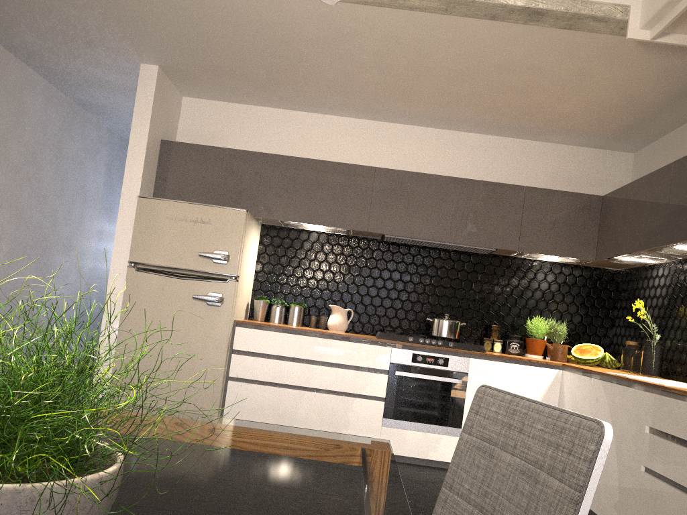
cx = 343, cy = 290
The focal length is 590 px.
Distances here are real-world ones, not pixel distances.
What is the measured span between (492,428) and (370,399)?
3.29m

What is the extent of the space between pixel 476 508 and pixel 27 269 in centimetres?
522

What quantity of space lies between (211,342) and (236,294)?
40cm

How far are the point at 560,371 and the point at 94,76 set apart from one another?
14.5 ft

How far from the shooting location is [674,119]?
4.24 meters

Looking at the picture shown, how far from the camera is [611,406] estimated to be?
11.5 ft

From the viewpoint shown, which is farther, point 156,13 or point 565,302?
point 565,302

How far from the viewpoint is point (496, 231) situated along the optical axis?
4711 millimetres

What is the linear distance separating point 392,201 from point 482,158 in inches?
38.2

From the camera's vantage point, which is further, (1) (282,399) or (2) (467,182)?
(2) (467,182)

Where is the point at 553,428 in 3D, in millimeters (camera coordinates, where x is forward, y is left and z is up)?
(1011, -358, -236)

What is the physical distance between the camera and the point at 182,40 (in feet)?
13.2

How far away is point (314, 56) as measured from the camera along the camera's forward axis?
3998 mm

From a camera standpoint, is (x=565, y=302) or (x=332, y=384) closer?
(x=332, y=384)

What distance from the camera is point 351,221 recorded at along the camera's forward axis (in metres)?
4.73

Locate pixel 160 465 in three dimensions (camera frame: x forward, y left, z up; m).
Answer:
(1.07, 0.33, -0.32)

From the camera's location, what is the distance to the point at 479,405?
4.14 ft

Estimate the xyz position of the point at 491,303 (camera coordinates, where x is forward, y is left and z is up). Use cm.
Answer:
(503, -125, -11)

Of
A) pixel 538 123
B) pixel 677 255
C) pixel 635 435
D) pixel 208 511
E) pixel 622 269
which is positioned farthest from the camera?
pixel 622 269

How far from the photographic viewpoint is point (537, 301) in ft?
16.5

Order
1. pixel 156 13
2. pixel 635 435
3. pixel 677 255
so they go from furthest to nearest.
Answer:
pixel 677 255 → pixel 156 13 → pixel 635 435

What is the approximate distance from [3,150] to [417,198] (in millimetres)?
3326

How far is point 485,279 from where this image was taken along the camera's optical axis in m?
5.03
